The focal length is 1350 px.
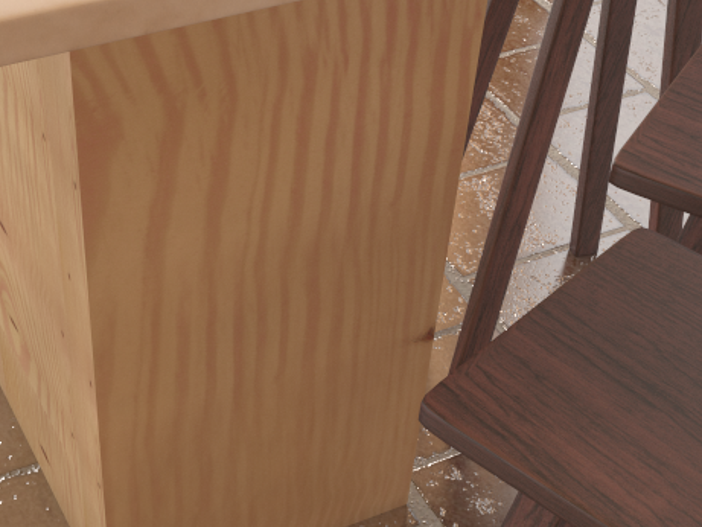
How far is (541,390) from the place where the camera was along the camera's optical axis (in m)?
1.30

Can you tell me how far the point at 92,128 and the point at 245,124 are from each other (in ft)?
0.65

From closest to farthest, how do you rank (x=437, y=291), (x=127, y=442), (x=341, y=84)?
1. (x=341, y=84)
2. (x=127, y=442)
3. (x=437, y=291)

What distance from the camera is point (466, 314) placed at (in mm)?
2439

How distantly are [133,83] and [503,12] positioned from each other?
99 cm

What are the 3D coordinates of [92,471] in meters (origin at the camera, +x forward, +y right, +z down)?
(1.91, -0.37, 0.30)

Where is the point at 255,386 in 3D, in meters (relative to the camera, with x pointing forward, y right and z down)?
(1.91, -0.14, 0.17)

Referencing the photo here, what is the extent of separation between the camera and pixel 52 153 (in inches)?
63.6

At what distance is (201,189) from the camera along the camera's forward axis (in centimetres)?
164

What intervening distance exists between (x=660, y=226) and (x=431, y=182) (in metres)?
0.75

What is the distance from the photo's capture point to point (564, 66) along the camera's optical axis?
2168mm

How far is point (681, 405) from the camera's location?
1298mm

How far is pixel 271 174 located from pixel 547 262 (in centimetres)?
125

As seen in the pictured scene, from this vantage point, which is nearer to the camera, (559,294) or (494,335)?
(559,294)

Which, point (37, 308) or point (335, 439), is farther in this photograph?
point (335, 439)

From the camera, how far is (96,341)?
170cm

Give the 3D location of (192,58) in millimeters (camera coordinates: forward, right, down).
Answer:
(1518, -178, -228)

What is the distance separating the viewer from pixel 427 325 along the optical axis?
2020 millimetres

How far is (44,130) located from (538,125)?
90 centimetres

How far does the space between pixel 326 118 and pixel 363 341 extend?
419mm

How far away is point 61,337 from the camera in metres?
1.85

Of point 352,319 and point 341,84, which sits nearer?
point 341,84

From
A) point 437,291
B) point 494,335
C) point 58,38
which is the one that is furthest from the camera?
point 494,335
